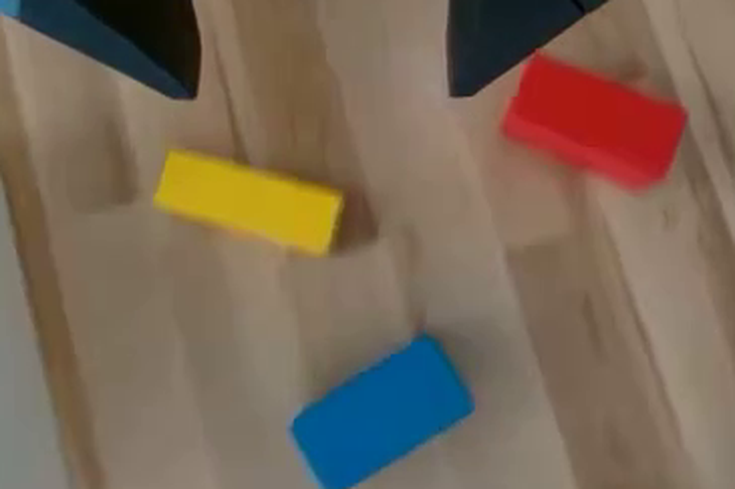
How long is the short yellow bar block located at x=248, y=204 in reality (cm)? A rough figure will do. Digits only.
7
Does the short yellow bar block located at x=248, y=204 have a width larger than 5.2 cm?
No.
